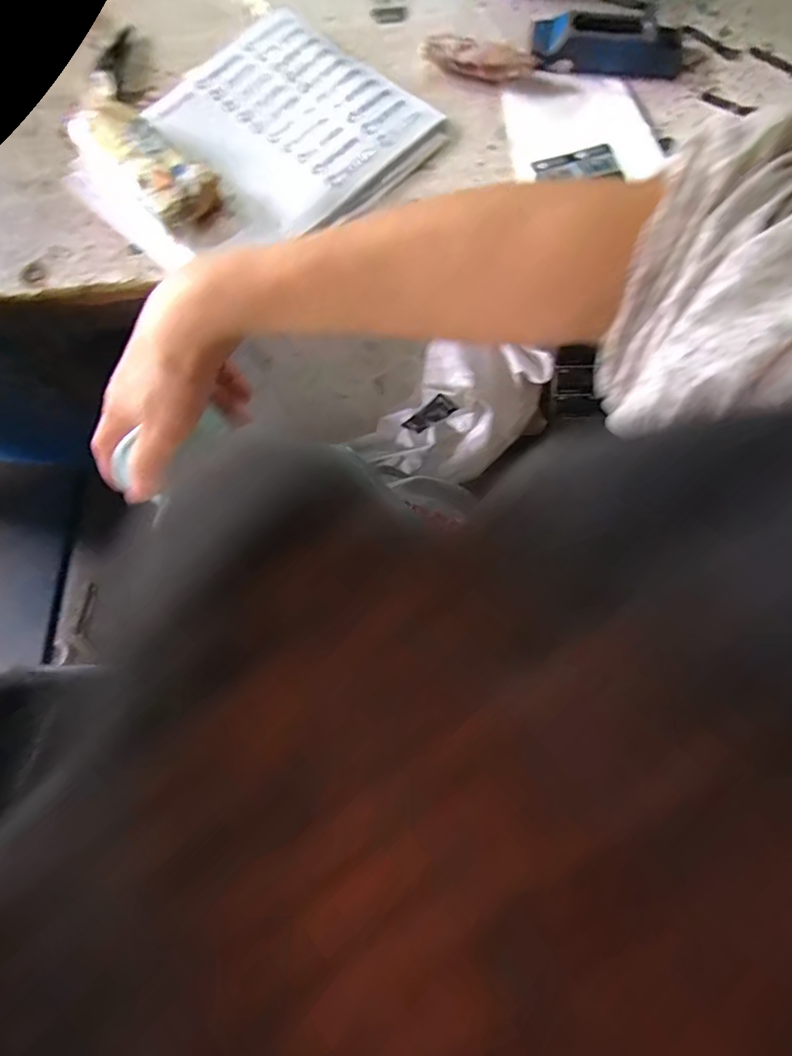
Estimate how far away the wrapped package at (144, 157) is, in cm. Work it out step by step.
Edge pixels: (86, 107), (209, 217)
Real span across the view ≈ 13.1 cm
Span in pixels = √((209 − 86)² + (217 − 107)²) = 165 px
Focal length ≈ 520 px
Distance from the camera = focal length × real span ÷ span in pixels = 520 × 13.1 ÷ 165 = 41.3 cm
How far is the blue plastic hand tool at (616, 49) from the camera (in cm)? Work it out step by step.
Edge pixels: (530, 39), (682, 50)
Real span across the view ≈ 13.1 cm
Span in pixels = √((682 − 530)² + (50 − 39)²) = 152 px
Distance from the camera = focal length × real span ÷ span in pixels = 520 × 13.1 ÷ 152 = 44.8 cm
